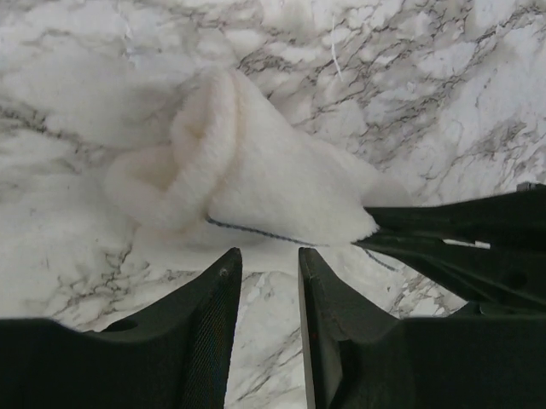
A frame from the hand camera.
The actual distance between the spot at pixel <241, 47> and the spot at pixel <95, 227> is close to 12.6 cm.
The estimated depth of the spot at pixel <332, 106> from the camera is 25.4 cm.
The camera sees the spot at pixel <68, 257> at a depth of 19.3 cm.
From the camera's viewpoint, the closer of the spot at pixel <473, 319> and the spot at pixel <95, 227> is the spot at pixel <473, 319>.
